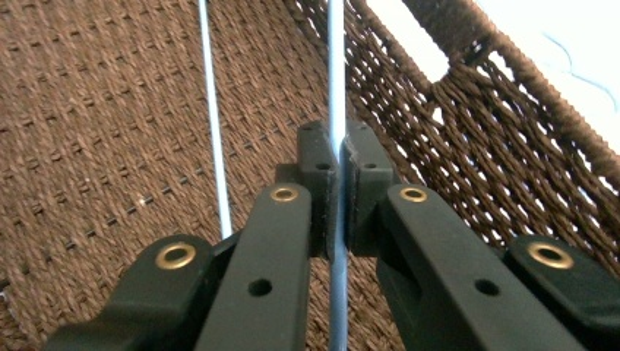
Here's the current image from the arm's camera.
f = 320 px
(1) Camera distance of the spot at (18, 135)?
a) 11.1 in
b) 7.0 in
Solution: b
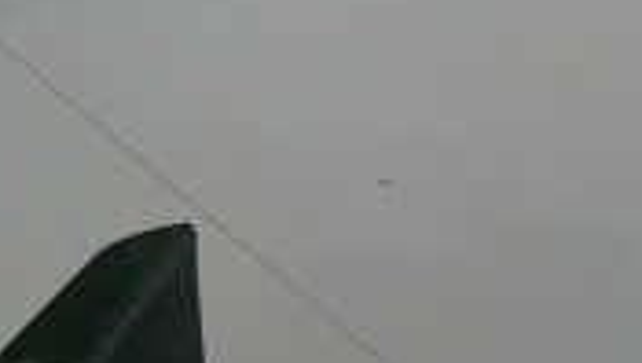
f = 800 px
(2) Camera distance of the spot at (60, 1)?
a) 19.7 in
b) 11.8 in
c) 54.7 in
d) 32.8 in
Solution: b
